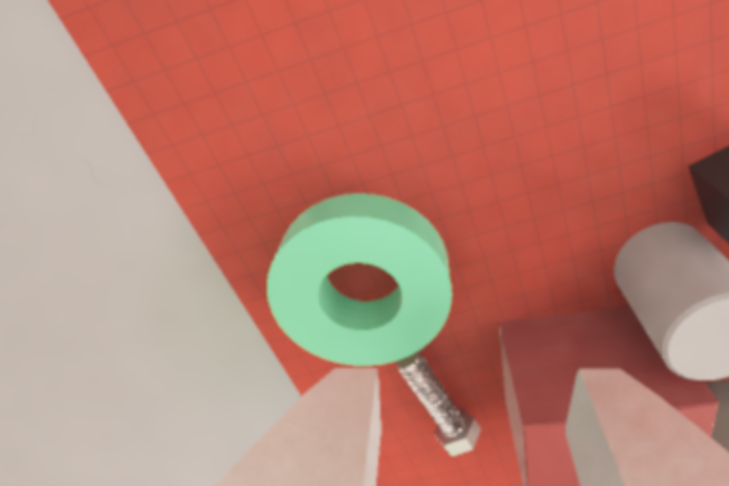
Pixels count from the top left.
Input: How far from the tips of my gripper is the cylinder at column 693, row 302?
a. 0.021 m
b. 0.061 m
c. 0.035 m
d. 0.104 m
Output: d
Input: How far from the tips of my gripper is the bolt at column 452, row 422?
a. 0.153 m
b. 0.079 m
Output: a
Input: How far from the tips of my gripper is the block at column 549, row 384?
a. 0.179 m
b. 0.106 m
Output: b
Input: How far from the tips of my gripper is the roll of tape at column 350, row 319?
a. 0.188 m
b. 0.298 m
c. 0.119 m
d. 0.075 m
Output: c
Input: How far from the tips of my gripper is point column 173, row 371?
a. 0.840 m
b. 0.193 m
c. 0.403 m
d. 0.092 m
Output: b
